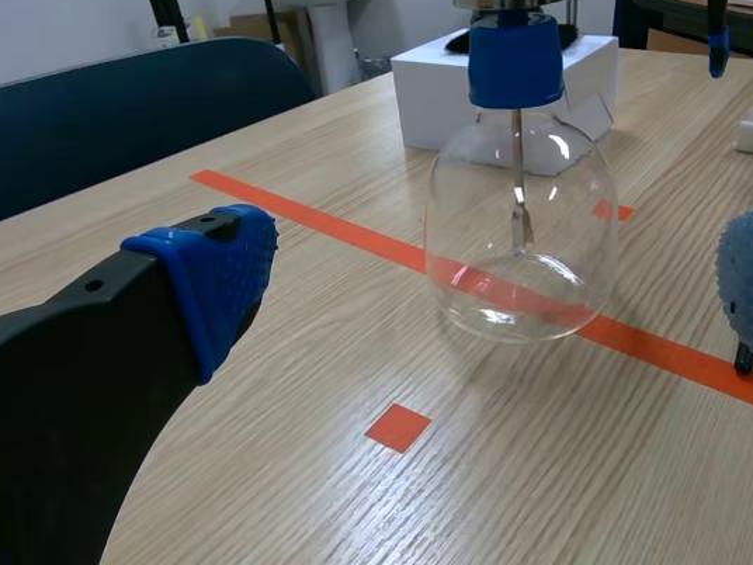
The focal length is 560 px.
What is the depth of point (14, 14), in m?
1.390
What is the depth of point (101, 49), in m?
1.671
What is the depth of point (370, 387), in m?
0.248
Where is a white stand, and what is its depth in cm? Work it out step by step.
Position in the image: (336, 59)
Endpoints: (316, 50), (352, 44)
Size in pixels = sqrt((352 - 316)^2 + (50 - 44)^2) = 36 px
Physical size: about 16.0 cm
Depth = focal length * physical size / size in pixels = 560 * 16.0 / 36 = 248.9 cm
